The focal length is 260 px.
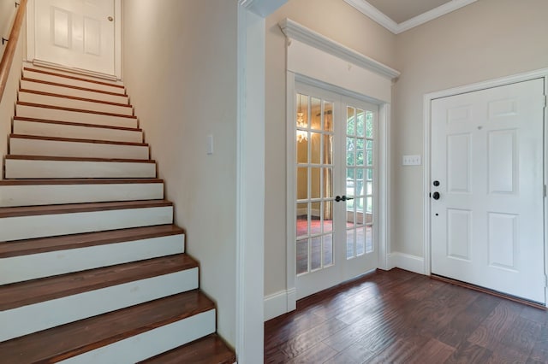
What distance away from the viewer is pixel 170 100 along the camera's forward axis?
230 cm

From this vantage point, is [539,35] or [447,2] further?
[447,2]

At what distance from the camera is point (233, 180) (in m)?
1.44

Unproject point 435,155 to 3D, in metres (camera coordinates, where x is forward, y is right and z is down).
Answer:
(2.97, 1.83, -0.31)

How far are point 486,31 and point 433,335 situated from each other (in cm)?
288

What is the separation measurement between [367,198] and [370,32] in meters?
1.91

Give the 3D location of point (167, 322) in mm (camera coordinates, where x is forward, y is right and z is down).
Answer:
(1422, -578, 764)

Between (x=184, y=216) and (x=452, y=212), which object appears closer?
(x=184, y=216)

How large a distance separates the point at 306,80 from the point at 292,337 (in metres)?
2.10

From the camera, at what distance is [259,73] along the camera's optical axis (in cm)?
142

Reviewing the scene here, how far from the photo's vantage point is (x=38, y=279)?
151cm

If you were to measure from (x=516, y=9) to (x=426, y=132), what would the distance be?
129cm

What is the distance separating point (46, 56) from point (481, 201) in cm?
567

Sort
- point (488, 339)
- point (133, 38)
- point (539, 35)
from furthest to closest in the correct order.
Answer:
point (133, 38)
point (539, 35)
point (488, 339)

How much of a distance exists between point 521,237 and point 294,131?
2.33 m

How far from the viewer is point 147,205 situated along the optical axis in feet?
6.90

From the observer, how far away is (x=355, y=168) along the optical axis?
2.94 meters

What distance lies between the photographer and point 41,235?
67.7 inches

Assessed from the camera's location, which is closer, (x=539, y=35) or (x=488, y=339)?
(x=488, y=339)

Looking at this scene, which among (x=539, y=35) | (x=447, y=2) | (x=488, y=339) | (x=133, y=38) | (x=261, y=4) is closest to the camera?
(x=261, y=4)

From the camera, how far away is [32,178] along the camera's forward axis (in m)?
2.11

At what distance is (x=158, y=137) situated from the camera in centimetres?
258

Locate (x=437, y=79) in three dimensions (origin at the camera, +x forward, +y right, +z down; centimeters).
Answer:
(296, 185, -115)
